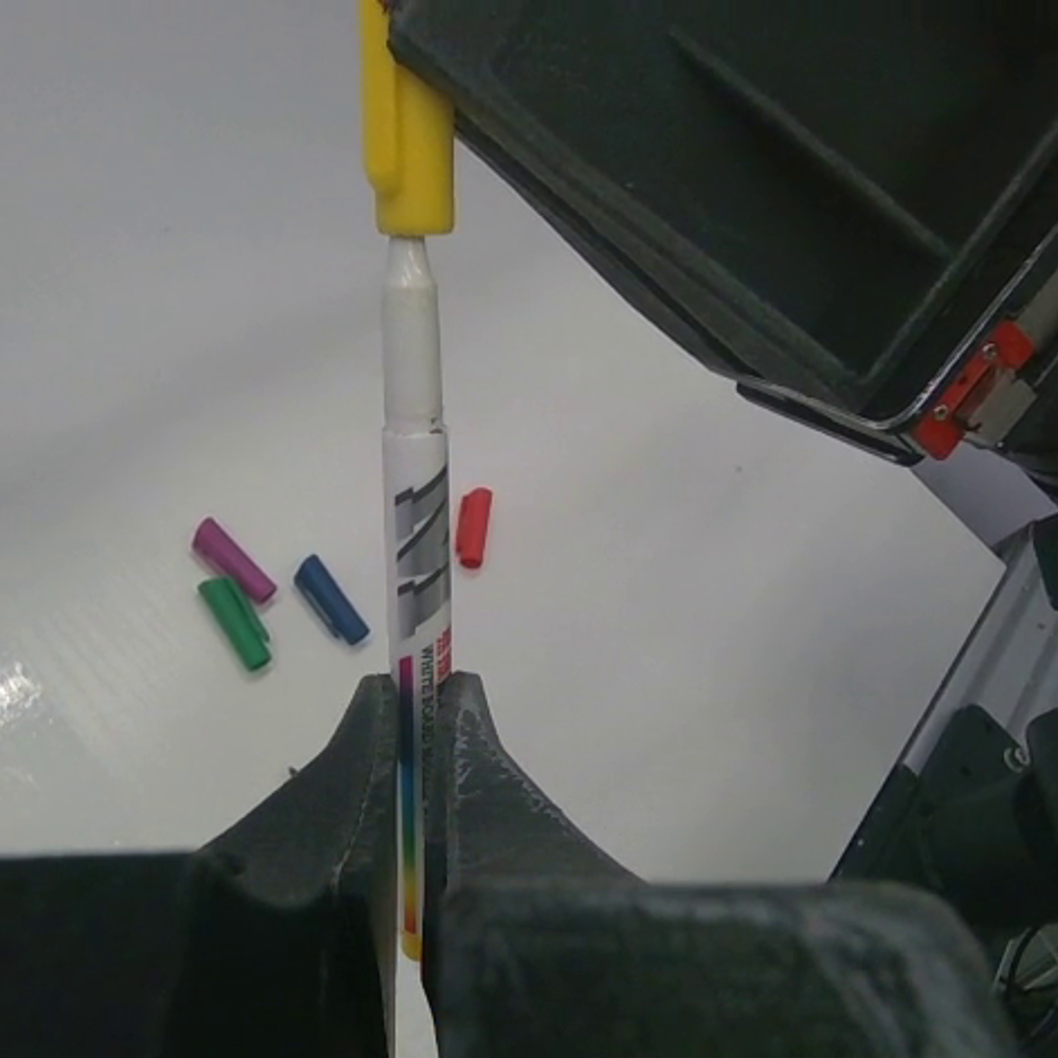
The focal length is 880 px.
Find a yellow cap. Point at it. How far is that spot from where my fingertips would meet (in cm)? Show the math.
Where the fingertips would meet: at (425, 694), depth: about 14.8 cm
Yellow cap: at (405, 113), depth: about 11.2 cm
Ahead = object depth - fingertip depth = 11.2 - 14.8 = -3.6 cm
Right of the fingertips: about -0.1 cm
Down from the fingertips: about -8.1 cm
Total distance = sqrt(ahead^2 + right^2 + down^2) = sqrt((-3.6)^2 + (-0.1)^2 + (-8.1)^2) = 8.9 cm
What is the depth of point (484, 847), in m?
0.080
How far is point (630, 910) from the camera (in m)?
0.034
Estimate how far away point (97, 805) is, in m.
0.301
